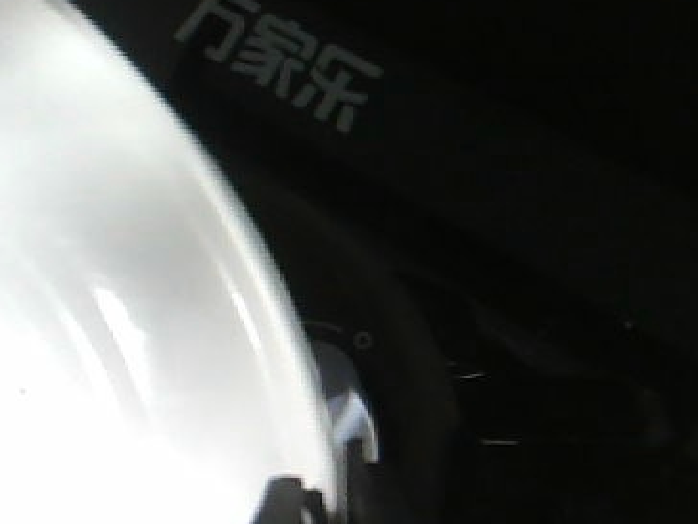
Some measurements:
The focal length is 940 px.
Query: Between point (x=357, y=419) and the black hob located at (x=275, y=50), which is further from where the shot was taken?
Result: The black hob located at (x=275, y=50)
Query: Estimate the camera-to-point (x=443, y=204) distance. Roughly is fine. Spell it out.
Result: Eighteen centimetres
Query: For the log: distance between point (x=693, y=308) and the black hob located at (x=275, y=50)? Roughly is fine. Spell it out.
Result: Ten centimetres
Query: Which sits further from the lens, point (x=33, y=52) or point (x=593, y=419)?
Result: Point (x=593, y=419)
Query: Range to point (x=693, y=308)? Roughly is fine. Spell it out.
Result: Seventeen centimetres
